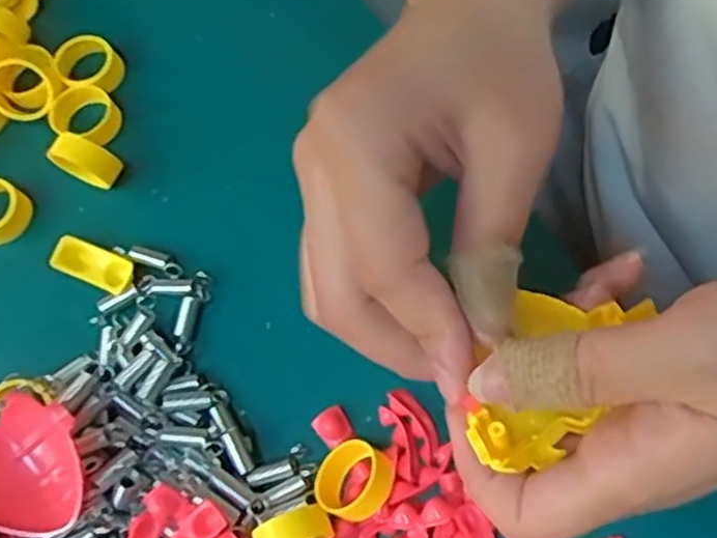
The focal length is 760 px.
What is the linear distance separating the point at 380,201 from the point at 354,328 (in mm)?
39

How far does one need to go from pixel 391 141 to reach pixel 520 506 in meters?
0.11

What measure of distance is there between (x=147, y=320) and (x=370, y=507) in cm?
11.4

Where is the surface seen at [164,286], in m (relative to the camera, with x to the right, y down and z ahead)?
(-0.073, 0.007, 0.316)

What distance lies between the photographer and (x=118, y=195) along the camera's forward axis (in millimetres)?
338

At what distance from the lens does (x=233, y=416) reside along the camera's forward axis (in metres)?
0.29

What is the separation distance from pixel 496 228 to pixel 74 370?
175 millimetres

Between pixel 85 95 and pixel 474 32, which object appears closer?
pixel 474 32

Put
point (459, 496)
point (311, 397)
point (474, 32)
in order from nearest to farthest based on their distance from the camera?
point (474, 32)
point (459, 496)
point (311, 397)

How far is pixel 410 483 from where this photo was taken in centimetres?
26.9

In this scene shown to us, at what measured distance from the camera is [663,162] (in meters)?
0.31

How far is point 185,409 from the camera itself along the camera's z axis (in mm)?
291

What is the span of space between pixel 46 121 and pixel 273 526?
0.20m

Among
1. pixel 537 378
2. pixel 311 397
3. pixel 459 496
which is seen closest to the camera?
pixel 537 378

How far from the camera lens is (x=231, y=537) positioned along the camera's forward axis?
0.26 meters

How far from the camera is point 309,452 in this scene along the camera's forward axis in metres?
0.28

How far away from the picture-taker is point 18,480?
0.28 m

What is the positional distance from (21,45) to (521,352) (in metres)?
0.28

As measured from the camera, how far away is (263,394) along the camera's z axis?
0.30 metres

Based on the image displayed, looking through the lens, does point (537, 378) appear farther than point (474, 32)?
No

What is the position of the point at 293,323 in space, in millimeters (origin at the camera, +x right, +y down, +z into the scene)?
(-23, 22, 306)

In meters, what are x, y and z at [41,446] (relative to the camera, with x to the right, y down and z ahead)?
(-0.103, 0.059, 0.277)

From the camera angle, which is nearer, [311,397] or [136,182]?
[311,397]
